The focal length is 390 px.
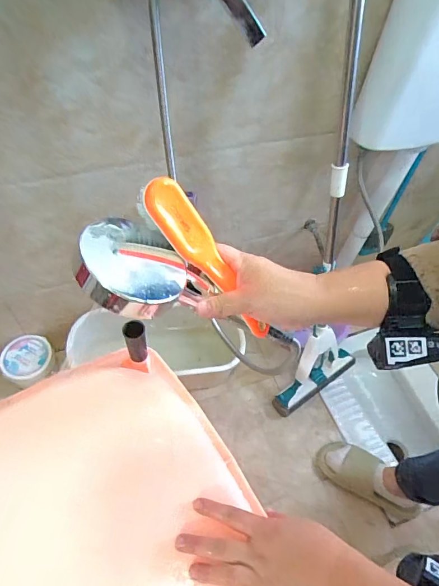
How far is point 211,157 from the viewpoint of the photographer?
77.3 centimetres

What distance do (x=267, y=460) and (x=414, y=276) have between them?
842 mm

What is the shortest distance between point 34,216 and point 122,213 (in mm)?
164

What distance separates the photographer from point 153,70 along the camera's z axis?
0.562 m

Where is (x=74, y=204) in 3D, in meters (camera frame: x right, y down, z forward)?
(-0.265, -0.161, 0.709)

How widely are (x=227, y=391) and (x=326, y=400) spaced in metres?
0.297

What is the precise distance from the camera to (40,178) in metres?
0.636

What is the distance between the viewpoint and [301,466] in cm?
103.5

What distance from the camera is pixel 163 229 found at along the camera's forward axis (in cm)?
34.1

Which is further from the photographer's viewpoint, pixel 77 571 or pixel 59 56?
pixel 59 56

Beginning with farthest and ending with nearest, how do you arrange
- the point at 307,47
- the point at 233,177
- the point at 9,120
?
the point at 233,177
the point at 307,47
the point at 9,120

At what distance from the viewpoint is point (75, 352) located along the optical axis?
709 millimetres

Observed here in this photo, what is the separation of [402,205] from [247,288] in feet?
3.691

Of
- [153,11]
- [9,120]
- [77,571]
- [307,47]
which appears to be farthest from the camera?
[307,47]

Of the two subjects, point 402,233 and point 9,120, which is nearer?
point 9,120

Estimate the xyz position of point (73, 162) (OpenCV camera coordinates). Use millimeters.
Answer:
(-238, -214, 634)

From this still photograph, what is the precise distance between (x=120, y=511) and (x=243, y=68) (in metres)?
0.675

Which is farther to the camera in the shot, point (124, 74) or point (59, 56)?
point (124, 74)

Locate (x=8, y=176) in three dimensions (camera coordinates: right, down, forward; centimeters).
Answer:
(-33.0, -18.3, 60.8)

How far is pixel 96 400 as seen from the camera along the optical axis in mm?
483

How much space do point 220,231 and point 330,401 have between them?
0.595 metres

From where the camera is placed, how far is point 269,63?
0.660 m

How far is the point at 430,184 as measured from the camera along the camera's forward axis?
1.196 m
